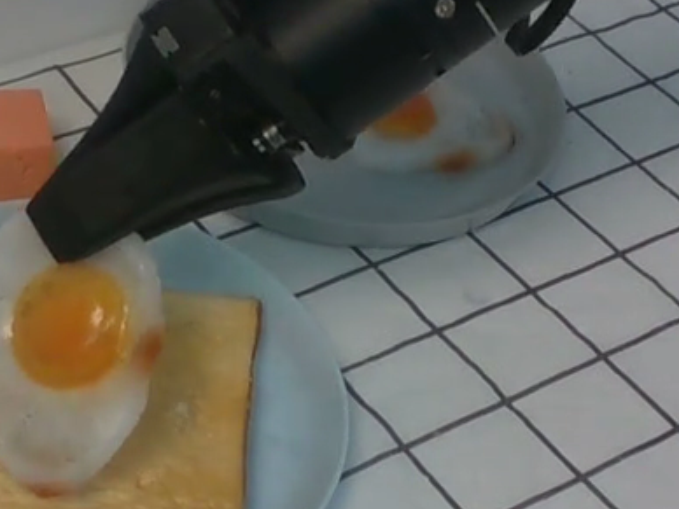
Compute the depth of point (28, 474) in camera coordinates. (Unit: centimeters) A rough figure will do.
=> 47 cm
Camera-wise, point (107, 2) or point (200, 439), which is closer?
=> point (200, 439)
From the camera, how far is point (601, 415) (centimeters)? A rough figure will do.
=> 58 cm
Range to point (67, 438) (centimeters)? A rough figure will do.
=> 46 cm
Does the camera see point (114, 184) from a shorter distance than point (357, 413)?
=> yes
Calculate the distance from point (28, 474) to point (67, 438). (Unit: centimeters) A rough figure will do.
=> 2 cm
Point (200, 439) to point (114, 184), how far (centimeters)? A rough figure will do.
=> 10 cm
